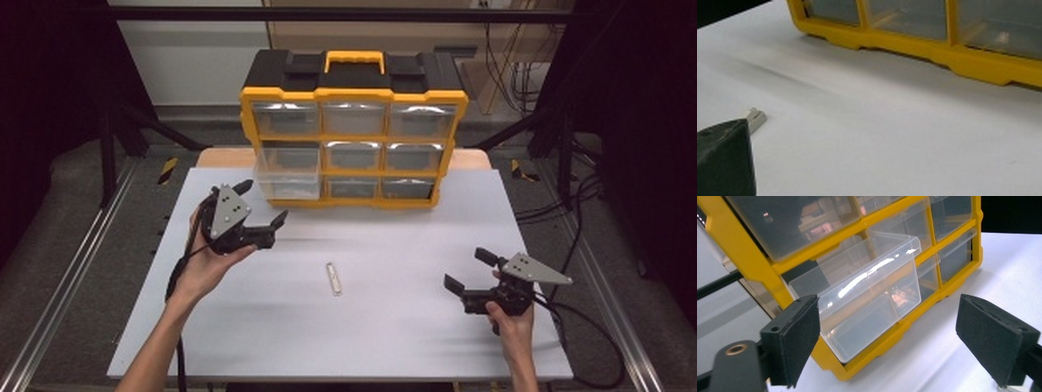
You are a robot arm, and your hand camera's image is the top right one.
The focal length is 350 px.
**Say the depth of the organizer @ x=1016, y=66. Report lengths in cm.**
28.4

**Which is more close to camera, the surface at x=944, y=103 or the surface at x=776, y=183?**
surface at x=776, y=183

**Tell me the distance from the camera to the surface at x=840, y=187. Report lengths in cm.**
23.6

